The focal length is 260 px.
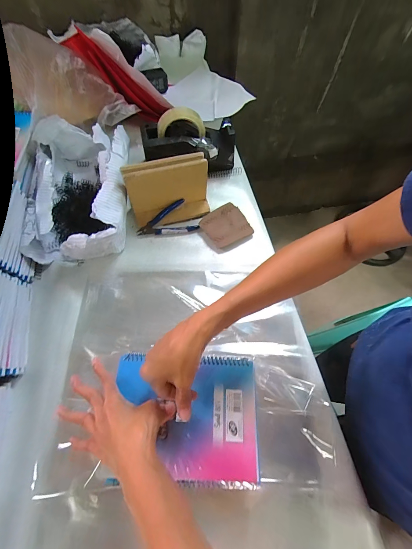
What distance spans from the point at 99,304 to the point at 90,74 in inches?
19.21

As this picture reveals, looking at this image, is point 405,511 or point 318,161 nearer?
point 405,511

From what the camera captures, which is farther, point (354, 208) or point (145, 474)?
point (354, 208)

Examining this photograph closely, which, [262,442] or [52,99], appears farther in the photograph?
[52,99]

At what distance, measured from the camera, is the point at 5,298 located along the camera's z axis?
40.9 cm

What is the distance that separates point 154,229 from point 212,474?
422 millimetres

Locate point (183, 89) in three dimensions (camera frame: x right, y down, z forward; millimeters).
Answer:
(-65, -533, 746)

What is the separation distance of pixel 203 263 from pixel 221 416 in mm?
273

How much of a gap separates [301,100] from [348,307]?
1052mm

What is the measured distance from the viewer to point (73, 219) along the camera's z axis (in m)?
0.52

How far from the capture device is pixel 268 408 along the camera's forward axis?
42.2 centimetres

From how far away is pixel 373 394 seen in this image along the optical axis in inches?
14.40

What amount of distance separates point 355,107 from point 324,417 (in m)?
1.45

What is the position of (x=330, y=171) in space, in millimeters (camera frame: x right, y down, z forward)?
(747, -623, 1560)

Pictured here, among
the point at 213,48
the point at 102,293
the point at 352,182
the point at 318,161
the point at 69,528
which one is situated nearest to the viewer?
the point at 69,528

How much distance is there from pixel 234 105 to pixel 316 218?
3.731 ft

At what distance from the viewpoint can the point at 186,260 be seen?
0.52m

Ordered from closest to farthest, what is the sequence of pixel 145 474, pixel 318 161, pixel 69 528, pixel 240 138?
pixel 145 474 → pixel 69 528 → pixel 240 138 → pixel 318 161

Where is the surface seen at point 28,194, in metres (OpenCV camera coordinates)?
(-0.340, -0.153, 0.496)

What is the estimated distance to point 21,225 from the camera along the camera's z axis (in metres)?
0.47

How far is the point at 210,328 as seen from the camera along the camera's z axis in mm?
280

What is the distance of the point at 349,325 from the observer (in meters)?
0.88

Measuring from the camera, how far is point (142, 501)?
0.23m
